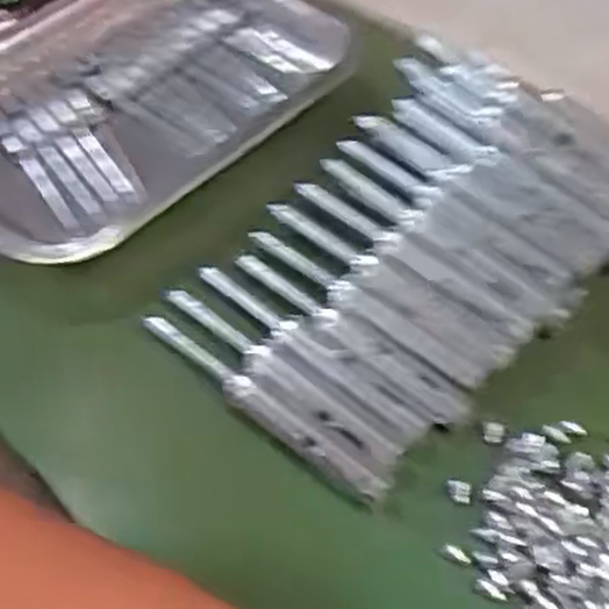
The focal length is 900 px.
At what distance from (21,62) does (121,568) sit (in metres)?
0.365

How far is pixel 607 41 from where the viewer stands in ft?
2.011

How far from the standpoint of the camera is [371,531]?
401 millimetres

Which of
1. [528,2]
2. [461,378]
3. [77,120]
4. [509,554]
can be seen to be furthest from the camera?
[528,2]

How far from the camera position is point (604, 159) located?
0.457 meters

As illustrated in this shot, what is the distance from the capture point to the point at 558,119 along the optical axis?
18.50 inches

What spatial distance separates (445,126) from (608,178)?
3.63 inches

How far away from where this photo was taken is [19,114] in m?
0.559

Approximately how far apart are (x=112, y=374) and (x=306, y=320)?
3.89 inches

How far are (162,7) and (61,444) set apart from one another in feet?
1.072

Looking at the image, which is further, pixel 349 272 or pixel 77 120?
pixel 77 120

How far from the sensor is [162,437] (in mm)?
428

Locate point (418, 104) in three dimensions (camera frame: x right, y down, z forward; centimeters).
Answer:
(6.4, -11.1, 50.2)

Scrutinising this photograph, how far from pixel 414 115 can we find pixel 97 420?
0.772 ft

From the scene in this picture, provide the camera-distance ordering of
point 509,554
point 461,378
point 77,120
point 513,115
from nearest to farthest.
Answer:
point 509,554
point 461,378
point 513,115
point 77,120

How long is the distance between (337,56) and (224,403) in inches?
9.69

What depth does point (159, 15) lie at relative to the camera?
0.615 metres

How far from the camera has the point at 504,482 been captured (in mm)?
407

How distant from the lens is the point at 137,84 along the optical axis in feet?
1.899

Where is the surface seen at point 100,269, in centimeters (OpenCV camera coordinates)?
(-10.8, -1.9, 48.2)

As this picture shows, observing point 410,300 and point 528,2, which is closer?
point 410,300

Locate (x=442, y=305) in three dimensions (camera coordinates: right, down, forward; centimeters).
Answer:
(6.8, 0.0, 44.6)

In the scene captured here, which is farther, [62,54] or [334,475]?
[62,54]
